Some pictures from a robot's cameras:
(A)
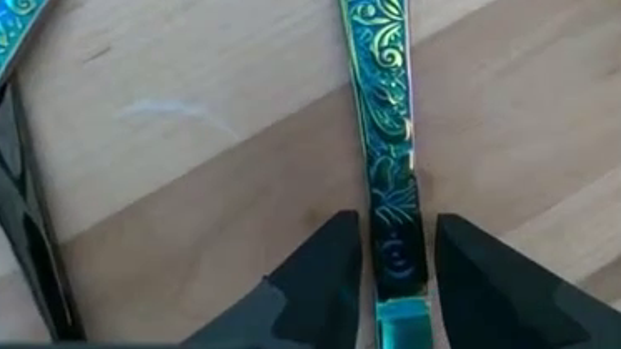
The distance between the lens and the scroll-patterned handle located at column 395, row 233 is 11 cm.
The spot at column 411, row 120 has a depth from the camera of 11 cm.
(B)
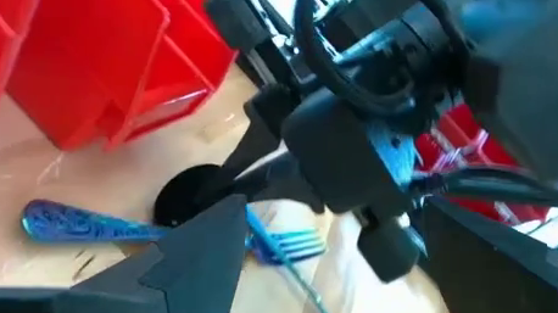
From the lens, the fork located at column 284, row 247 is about 30 cm away.
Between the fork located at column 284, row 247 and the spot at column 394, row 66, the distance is 17 cm.
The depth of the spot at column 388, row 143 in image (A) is 11 cm.
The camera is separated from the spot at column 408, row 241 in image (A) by 11 cm.
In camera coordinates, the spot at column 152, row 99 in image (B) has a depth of 20 cm.
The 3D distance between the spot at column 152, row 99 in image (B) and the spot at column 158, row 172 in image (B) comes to 7 cm.
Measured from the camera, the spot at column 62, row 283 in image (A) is 11 cm away.
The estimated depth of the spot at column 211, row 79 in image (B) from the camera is 25 cm.
